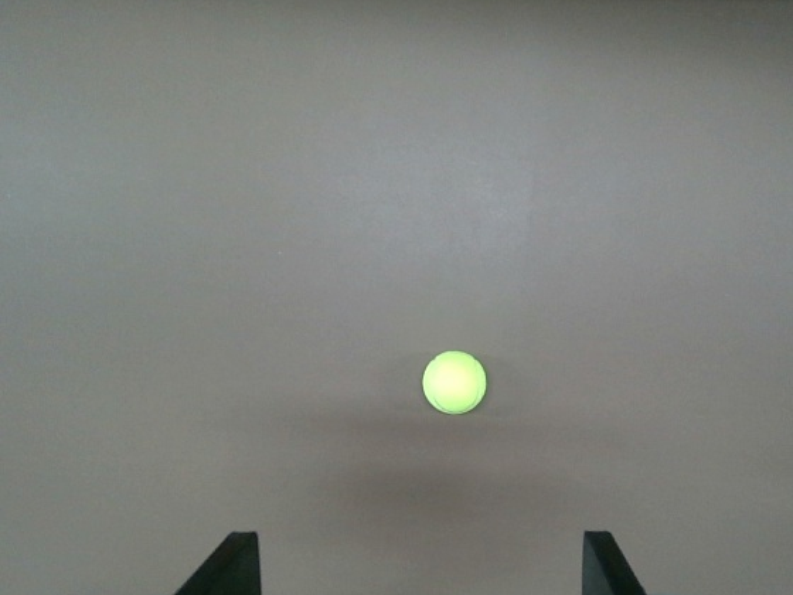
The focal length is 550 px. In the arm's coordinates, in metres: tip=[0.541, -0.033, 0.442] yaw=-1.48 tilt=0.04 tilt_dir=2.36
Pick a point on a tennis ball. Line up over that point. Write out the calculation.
Tennis ball: at (455, 383)
Spot straight below the gripper: (460, 344)
Error right in the picture ≈ -0.005 m
Error up in the picture ≈ -0.033 m
Picture right, in the arm's axes = (cos(yaw), sin(yaw)) = (cos(-1.48), sin(-1.48)) = (0.091, -0.996)
Picture up, in the arm's axes = (-sin(yaw), cos(yaw)) = (0.996, 0.091)
Move = error right × picture right + error up × picture up = -0.005 × (0.091, -0.996) + (-0.033) × (0.996, 0.091) = (-0.033, 0.002) m
Target = tip + move = (0.541, -0.033) + (-0.033, 0.002) = (0.508, -0.031) m
Length of the move = √((-0.033)² + 0.002²) = 0.033 m
Lined up already (within 0.02 m)? 0.033 ≥ 0.02, so no
